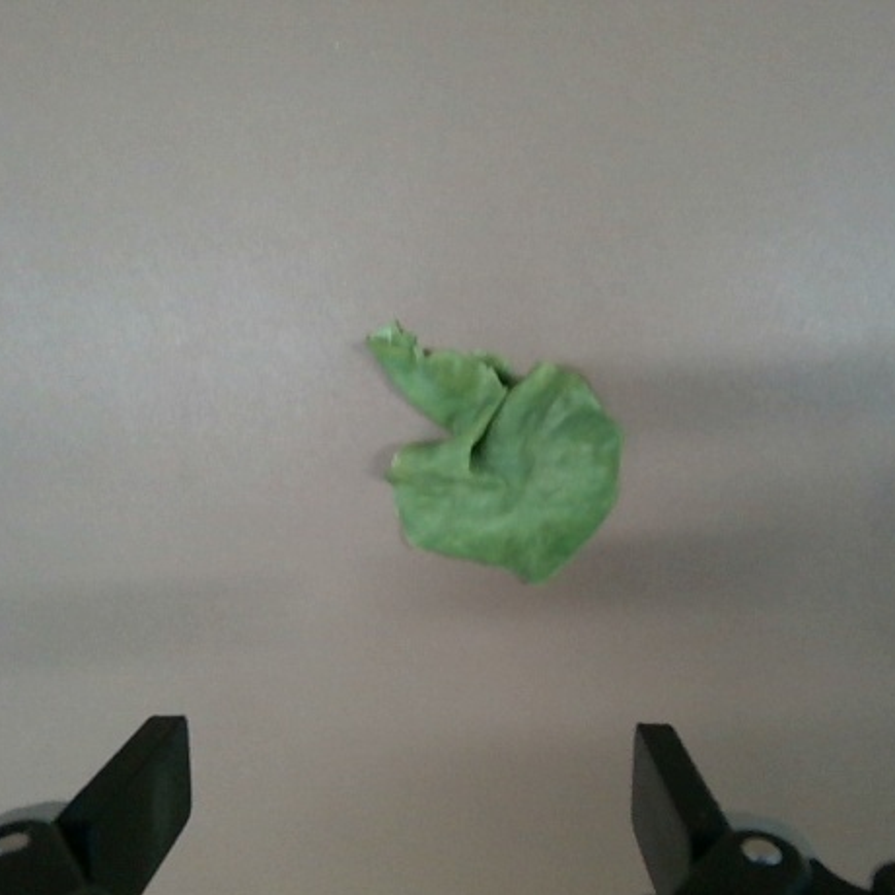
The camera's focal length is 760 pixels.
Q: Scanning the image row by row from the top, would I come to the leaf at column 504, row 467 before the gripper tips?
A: yes
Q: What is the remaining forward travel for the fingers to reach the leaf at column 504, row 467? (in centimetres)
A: 18.9
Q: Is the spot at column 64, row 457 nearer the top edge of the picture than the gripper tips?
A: yes
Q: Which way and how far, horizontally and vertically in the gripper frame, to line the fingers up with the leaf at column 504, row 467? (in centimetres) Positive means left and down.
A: (-3.0, -4.9)
